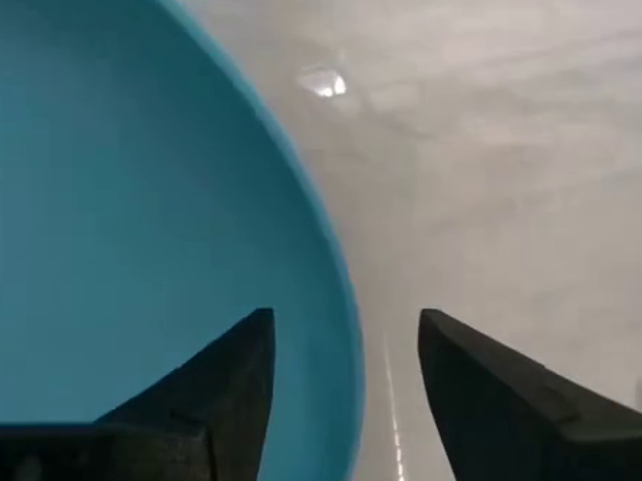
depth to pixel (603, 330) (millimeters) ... 229
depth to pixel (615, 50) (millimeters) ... 177
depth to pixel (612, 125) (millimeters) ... 191
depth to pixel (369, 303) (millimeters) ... 192
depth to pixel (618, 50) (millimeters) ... 178
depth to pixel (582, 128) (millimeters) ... 188
